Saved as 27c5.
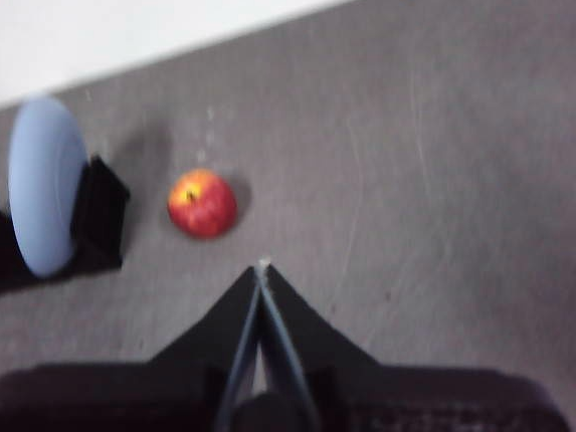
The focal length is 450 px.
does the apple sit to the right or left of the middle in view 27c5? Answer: left
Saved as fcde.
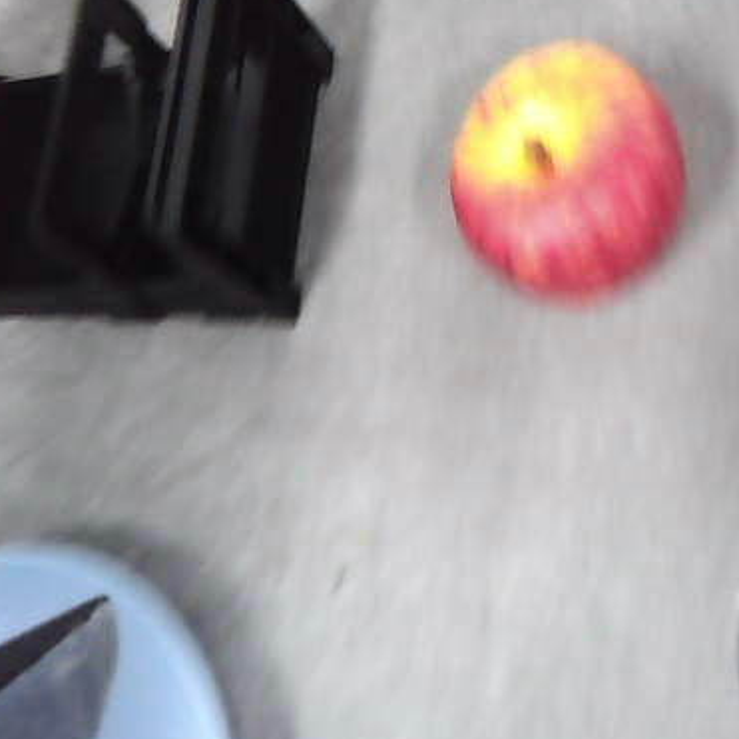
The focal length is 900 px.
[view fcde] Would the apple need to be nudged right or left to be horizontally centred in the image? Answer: left
